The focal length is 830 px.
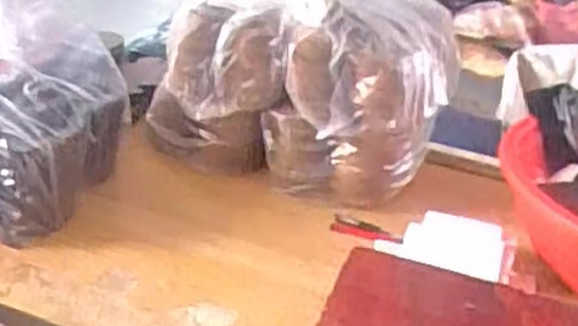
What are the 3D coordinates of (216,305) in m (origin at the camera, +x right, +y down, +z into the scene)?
(-0.084, 0.167, 0.974)

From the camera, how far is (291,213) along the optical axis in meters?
1.172

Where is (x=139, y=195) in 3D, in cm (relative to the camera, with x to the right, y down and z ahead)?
(-21.5, 4.8, 119.3)

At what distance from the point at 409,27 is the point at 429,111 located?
0.126 m

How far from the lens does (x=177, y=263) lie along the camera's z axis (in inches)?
41.27

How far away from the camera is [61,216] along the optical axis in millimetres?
1026

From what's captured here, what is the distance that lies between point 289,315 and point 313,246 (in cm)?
16.2

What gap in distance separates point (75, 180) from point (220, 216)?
215 mm

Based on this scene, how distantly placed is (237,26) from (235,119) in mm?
132

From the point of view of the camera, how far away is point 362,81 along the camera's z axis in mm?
1121

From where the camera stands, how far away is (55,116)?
1.046 metres

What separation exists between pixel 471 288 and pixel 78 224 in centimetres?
61.2

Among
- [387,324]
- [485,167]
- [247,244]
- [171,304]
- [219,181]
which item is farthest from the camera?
[485,167]

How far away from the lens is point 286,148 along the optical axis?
46.62 inches

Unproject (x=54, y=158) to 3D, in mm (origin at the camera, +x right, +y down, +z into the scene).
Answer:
(-291, -6, 1013)

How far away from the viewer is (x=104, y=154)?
1155 millimetres

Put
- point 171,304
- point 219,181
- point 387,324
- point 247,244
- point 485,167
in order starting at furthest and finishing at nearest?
point 485,167 → point 219,181 → point 247,244 → point 171,304 → point 387,324

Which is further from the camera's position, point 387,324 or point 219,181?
point 219,181

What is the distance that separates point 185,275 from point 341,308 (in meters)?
0.422

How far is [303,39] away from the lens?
1113mm

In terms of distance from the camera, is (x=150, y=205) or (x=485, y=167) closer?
(x=150, y=205)

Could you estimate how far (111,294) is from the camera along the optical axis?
38.46 inches

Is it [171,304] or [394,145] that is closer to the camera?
[171,304]
